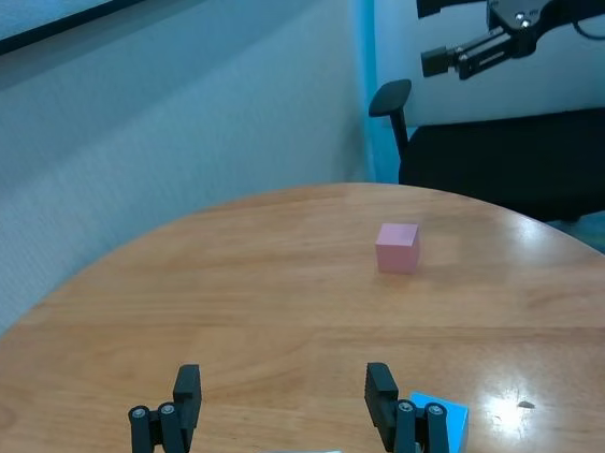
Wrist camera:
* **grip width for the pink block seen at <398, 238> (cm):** 4
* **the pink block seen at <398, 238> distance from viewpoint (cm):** 35
